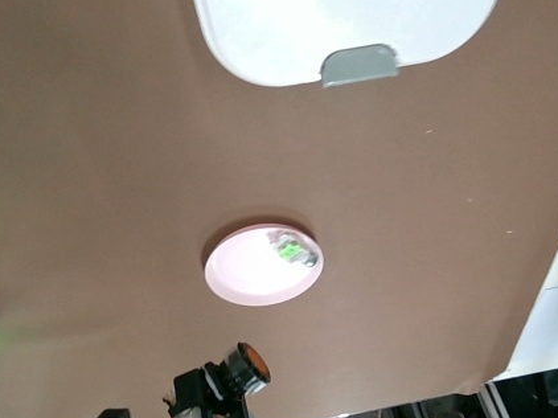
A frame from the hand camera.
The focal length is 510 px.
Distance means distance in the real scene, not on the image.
Distance (point x=274, y=398, point x=46, y=162) ... 0.740 m
point x=526, y=318 ↔ point x=253, y=281 distance ... 0.625 m
point x=526, y=318 z-depth ... 1.047 m
